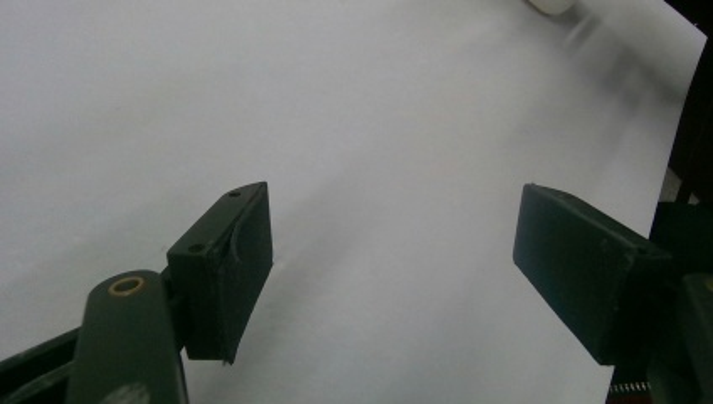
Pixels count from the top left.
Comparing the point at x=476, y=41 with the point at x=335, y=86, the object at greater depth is the point at x=476, y=41.
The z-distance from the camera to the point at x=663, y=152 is 0.288 m.
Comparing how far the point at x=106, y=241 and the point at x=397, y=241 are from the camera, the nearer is the point at x=106, y=241.
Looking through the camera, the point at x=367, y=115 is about 0.199 m away.
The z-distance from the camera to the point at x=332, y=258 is 0.156 m.
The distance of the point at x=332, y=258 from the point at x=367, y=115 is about 0.085 m.
